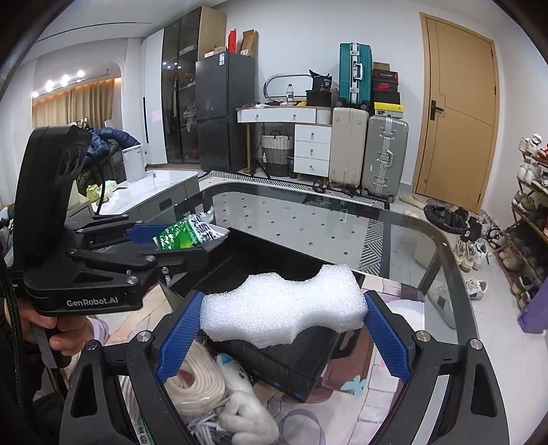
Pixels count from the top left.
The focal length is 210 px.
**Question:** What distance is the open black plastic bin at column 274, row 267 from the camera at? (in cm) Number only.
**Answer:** 25.0

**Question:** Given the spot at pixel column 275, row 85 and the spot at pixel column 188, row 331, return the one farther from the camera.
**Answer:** spot at pixel column 275, row 85

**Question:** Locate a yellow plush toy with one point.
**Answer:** not visible

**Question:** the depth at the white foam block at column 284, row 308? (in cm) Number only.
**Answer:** 10.6

